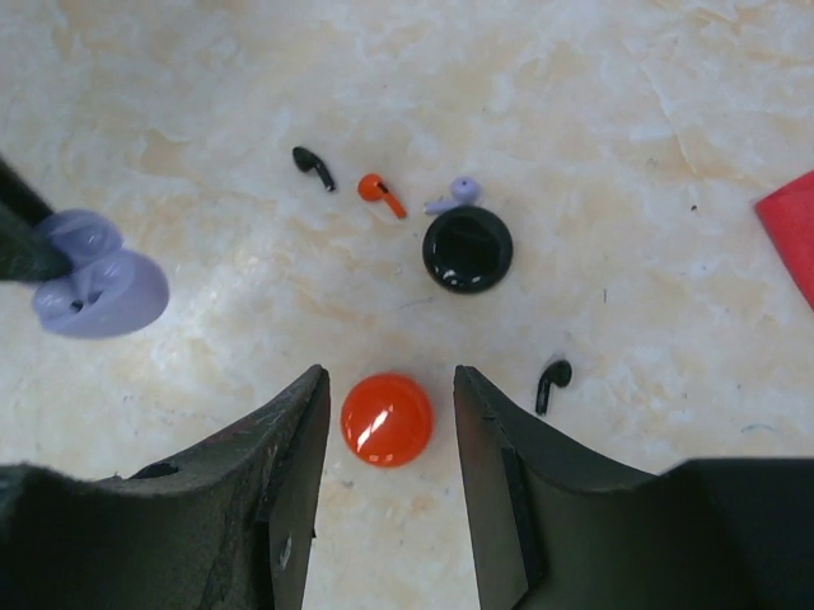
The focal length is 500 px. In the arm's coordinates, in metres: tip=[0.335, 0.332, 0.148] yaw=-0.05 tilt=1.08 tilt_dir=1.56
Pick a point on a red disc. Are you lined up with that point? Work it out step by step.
Red disc: at (386, 420)
Going straight down, the gripper lands at: (413, 391)
Offset right in the image ≈ -0.014 m
Offset up in the image ≈ -0.015 m
Image right, in the arm's axes = (cos(yaw), sin(yaw)) = (cos(-0.05), sin(-0.05)) = (0.999, -0.050)
Image up, in the arm's axes = (-sin(yaw), cos(yaw)) = (0.050, 0.999)
Move = offset right * image right + offset up * image up = -0.014 * (0.999, -0.050) + (-0.015) * (0.050, 0.999) = (-0.015, -0.014) m
New position = tip + move = (0.335, 0.332) + (-0.015, -0.014) = (0.320, 0.318) m
Length of the move = sqrt((-0.015)^2 + (-0.014)^2) = 0.021 m
Lined up (within 0.02 m)? 0.021 >= 0.02, so no
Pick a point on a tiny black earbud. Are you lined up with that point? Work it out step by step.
Tiny black earbud: at (307, 162)
Going straight down, the gripper lands at: (413, 391)
Offset right in the image ≈ -0.063 m
Offset up in the image ≈ 0.132 m
Image right, in the arm's axes = (cos(yaw), sin(yaw)) = (cos(-0.05), sin(-0.05)) = (0.999, -0.050)
Image up, in the arm's axes = (-sin(yaw), cos(yaw)) = (0.050, 0.999)
Move = offset right * image right + offset up * image up = -0.063 * (0.999, -0.050) + 0.132 * (0.050, 0.999) = (-0.056, 0.135) m
New position = tip + move = (0.335, 0.332) + (-0.056, 0.135) = (0.279, 0.467) m
Length of the move = sqrt((-0.056)^2 + 0.135^2) = 0.146 m
Lined up (within 0.02 m)? 0.146 >= 0.02, so no
